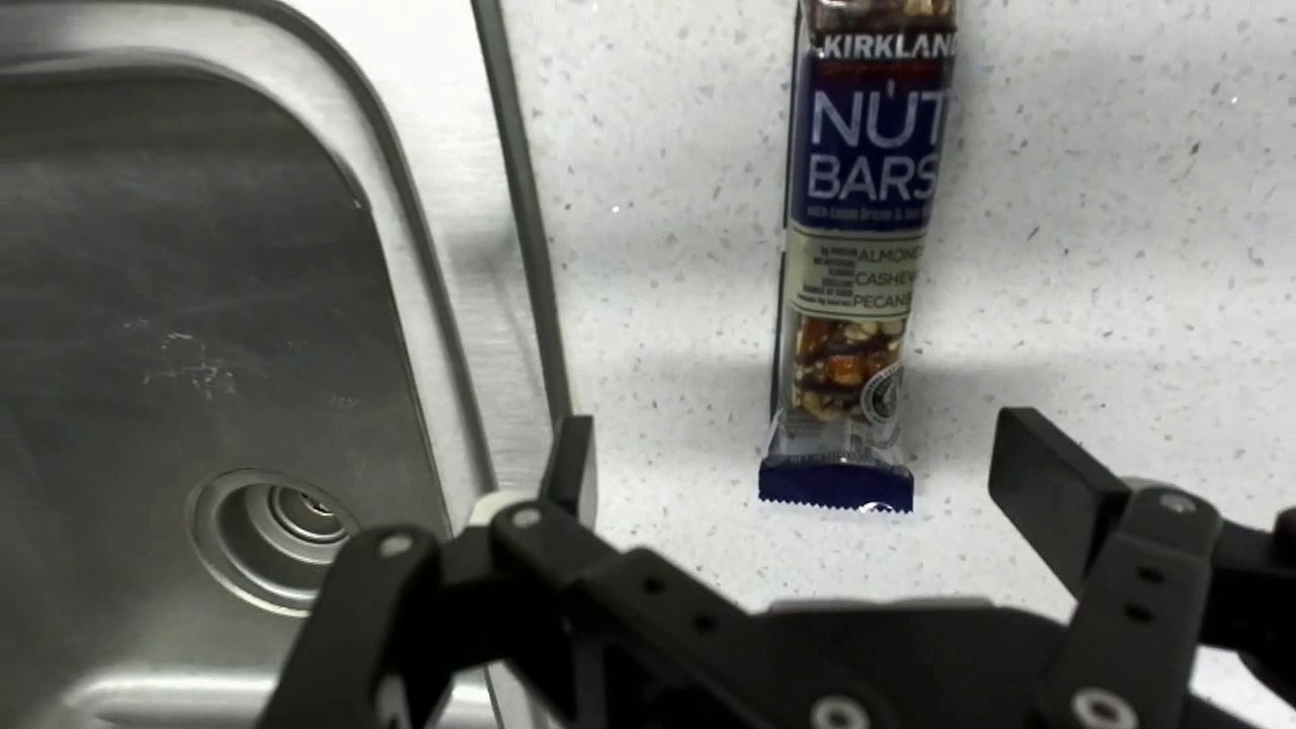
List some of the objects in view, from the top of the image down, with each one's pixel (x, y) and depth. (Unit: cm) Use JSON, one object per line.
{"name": "nut bar", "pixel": [872, 78], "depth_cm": 16.2}
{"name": "stainless steel sink", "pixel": [232, 348], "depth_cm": 38.6}

